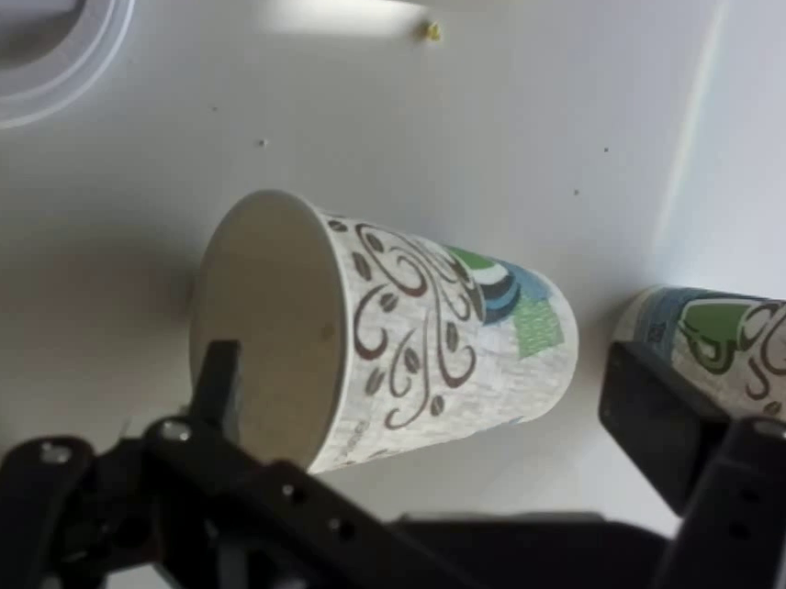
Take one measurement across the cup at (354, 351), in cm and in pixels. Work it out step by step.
Actual size ≈ 11.9 cm
Opposite edges: (192, 300), (546, 411)
Apparent size = sqrt((546 - 192)^2 + (411 - 300)^2) = 371 px
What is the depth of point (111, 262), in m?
0.220
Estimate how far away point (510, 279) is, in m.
0.209
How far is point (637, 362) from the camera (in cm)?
14.3
